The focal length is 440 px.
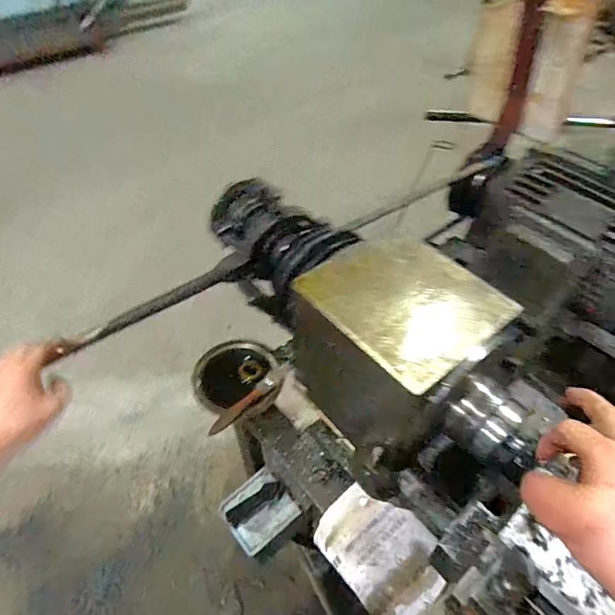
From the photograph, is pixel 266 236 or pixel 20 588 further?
pixel 20 588

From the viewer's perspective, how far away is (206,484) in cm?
134.3

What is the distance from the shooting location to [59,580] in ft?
3.873

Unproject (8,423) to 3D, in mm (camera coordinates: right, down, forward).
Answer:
(-291, 113, 425)

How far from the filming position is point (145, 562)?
122.4cm

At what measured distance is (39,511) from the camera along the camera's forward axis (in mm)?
1282

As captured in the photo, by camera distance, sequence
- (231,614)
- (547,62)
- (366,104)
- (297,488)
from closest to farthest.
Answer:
(297,488) < (547,62) < (231,614) < (366,104)

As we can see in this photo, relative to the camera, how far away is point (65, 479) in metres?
1.332

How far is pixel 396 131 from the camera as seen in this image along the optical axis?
153.1 cm

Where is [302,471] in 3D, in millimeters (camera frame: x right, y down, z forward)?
(-8, 239, 635)

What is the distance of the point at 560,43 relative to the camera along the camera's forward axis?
0.707 metres

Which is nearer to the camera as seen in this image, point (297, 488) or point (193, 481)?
point (297, 488)

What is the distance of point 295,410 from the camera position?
667mm

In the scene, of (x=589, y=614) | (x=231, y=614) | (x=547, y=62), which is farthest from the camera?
(x=231, y=614)

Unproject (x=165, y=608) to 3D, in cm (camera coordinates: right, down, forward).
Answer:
(-37.2, 79.0, 114.6)

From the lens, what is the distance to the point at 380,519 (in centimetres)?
55.6

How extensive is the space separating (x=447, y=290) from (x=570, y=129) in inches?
47.09

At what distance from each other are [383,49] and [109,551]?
5.761ft

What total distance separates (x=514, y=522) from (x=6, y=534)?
1401 millimetres

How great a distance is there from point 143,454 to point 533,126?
1.358m

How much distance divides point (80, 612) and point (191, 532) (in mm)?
309

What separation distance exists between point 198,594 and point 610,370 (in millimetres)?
1118

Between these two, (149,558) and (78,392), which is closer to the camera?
(149,558)
